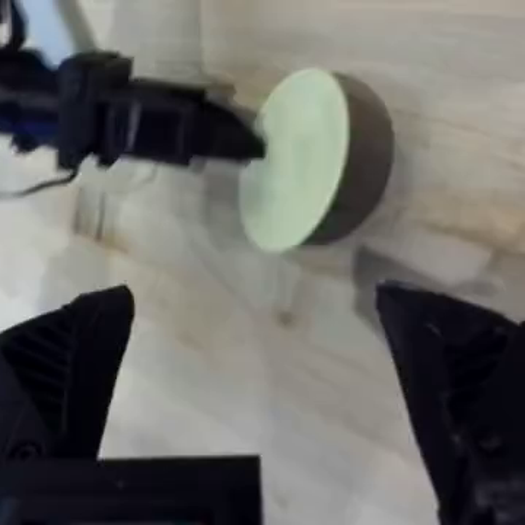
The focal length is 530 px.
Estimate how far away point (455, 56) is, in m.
0.306
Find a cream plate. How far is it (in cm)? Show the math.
Pixel: (298, 161)
Endpoints: (266, 151), (385, 187)
Size in pixels = sqrt((385 - 266)^2 + (187 - 151)^2) = 124 px
Real size ≈ 8.2 cm
Distance from the camera = focal length * real size / size in pixels = 530 * 8.2 / 124 = 35.0 cm
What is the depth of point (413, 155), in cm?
32.0
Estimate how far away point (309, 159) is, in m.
0.321
